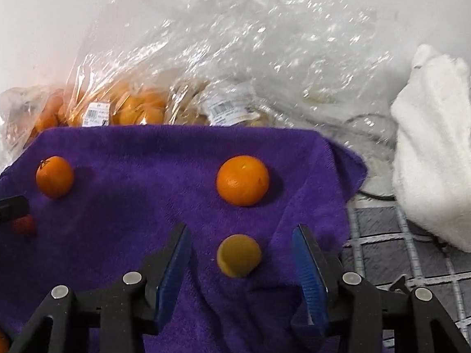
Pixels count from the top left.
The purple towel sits 234 mm from the camera.
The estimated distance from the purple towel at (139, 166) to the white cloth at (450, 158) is 271 mm.
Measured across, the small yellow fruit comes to 28 mm.
